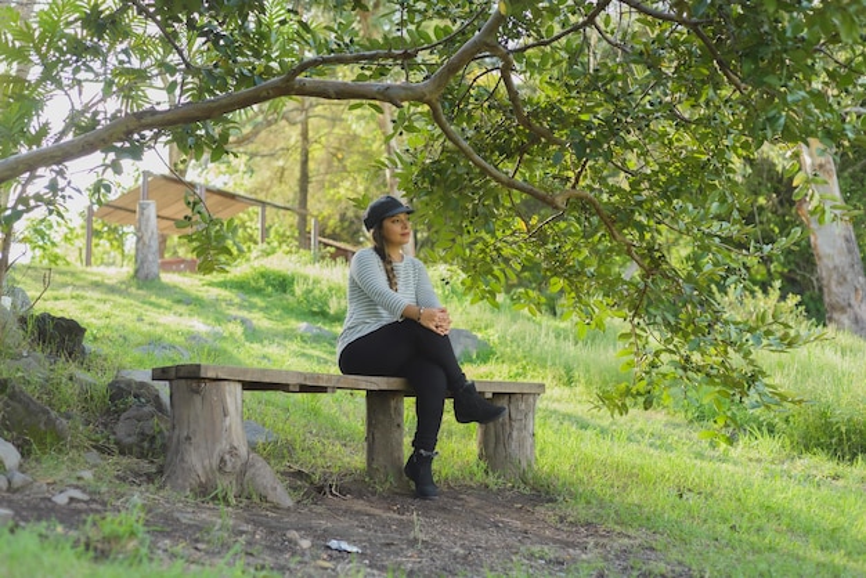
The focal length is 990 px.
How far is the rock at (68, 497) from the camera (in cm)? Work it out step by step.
Endpoints: (52, 501), (87, 494)
Physical span ≈ 15.0 cm
Span in the image = √((87 − 52)² + (501 − 494)²) = 36 px
Depth = focal length × physical span ÷ span in the image = 990 × 15.0 ÷ 36 = 412.5 cm
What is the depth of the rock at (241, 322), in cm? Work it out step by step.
Endpoints: (231, 315), (254, 330)
Physical span ≈ 39.6 cm
Span in the image = √((254 − 231)² + (330 − 315)²) = 27 px
Depth = focal length × physical span ÷ span in the image = 990 × 39.6 ÷ 27 = 1452.0 cm
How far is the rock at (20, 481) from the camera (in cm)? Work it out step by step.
Endpoints: (6, 479), (31, 479)
Physical span ≈ 10.7 cm
Span in the image = 31 − 6 = 25 px
Depth = focal length × physical span ÷ span in the image = 990 × 10.7 ÷ 25 = 423.7 cm
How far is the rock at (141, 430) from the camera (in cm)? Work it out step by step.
Endpoints: (112, 430), (169, 430)
Physical span ≈ 32.6 cm
Span in the image = 169 − 112 = 57 px
Depth = focal length × physical span ÷ span in the image = 990 × 32.6 ÷ 57 = 566.2 cm
